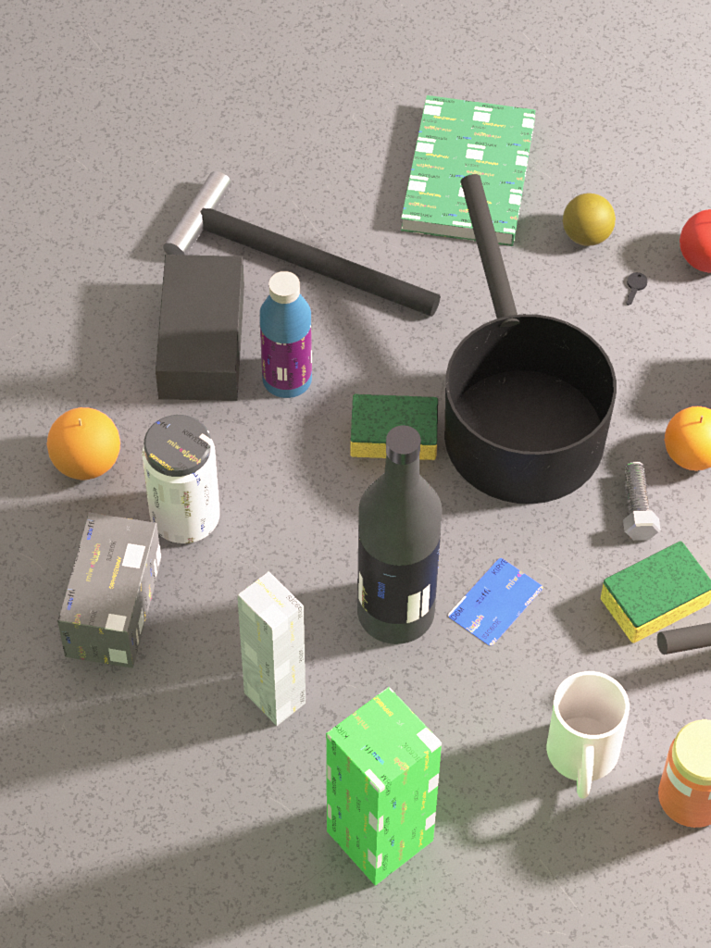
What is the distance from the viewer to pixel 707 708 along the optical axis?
7.366 ft

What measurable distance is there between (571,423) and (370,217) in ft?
1.122

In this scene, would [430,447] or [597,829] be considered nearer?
[597,829]

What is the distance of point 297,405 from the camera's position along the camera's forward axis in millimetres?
2432

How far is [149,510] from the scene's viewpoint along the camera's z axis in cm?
232.8

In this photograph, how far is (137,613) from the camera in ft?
7.351

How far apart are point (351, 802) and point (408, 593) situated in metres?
0.233

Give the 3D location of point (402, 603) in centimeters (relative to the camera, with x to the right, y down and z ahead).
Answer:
(4.4, 12.2, 221.3)

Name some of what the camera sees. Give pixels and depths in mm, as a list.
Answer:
- pot [524,391]: 2439 mm
- sponge [388,416]: 2385 mm

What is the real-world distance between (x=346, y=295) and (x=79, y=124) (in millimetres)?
383

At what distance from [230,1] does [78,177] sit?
1.020ft

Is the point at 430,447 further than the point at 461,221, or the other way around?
the point at 461,221

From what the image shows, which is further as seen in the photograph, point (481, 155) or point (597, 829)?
point (481, 155)

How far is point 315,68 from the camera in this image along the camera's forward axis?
2684mm

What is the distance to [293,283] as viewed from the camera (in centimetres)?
231.5

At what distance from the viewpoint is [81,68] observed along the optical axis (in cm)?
268.1

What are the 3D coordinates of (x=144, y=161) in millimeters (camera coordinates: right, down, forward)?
(-233, -346, 2608)

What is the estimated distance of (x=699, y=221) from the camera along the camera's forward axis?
249.1cm
